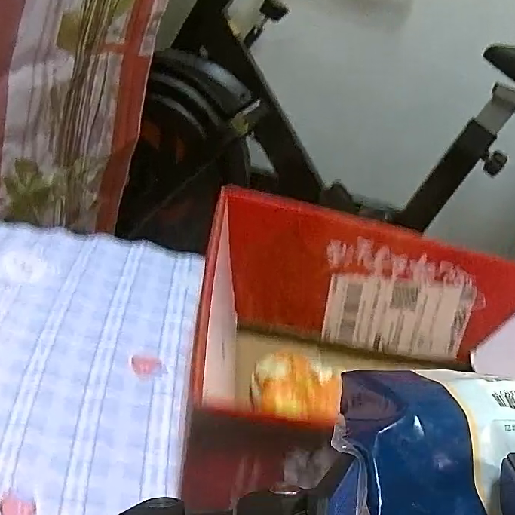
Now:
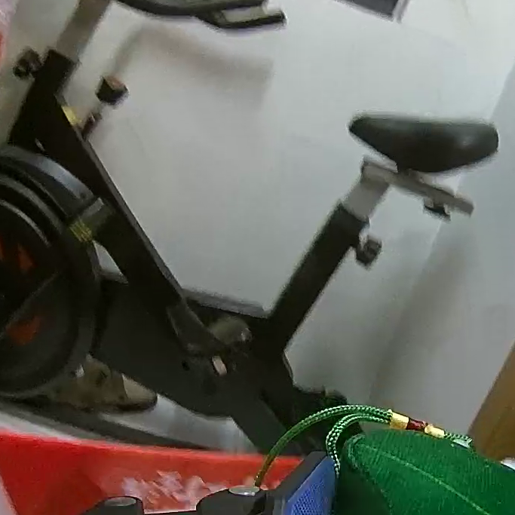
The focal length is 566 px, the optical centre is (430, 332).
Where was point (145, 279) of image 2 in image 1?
[293, 172]
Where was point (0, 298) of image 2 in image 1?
[153, 183]
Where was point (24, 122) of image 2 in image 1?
[188, 32]
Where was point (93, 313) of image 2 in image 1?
hidden
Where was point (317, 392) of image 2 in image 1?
hidden
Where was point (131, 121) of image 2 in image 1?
[283, 40]
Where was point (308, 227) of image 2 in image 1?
[438, 144]
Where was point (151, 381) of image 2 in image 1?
hidden
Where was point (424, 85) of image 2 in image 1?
out of view
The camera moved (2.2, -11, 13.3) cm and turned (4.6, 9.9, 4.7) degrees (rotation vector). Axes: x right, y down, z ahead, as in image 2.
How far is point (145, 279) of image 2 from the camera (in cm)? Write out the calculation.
In image 1: (293, 172)
Lens distortion: too large to triangulate
Estimated depth ≈ 88.8 cm
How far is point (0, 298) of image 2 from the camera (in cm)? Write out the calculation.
In image 1: (153, 183)
Lens distortion: too large to triangulate
Estimated depth ≈ 80.2 cm
